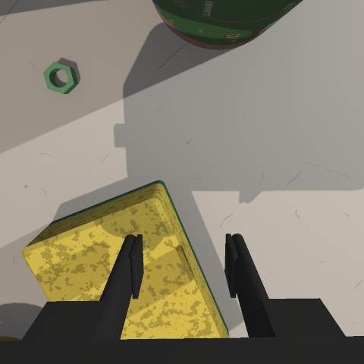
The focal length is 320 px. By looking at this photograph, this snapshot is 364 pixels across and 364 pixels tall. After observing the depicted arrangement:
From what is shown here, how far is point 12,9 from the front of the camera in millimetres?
152

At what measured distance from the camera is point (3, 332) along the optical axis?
0.197 m

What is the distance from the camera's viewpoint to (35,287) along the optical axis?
18.9 cm

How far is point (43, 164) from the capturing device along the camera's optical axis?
171 millimetres

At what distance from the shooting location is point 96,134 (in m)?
0.166

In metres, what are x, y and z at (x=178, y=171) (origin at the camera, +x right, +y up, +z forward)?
(-0.002, 0.005, 0.171)

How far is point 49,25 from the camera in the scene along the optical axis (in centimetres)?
15.4

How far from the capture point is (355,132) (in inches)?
6.49

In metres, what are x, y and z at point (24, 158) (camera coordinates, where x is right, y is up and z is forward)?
(-0.082, 0.012, 0.170)

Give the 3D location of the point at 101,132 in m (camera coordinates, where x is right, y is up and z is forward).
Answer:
(-0.041, 0.025, 0.166)

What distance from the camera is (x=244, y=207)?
0.576 feet

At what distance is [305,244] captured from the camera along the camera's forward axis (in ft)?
0.593
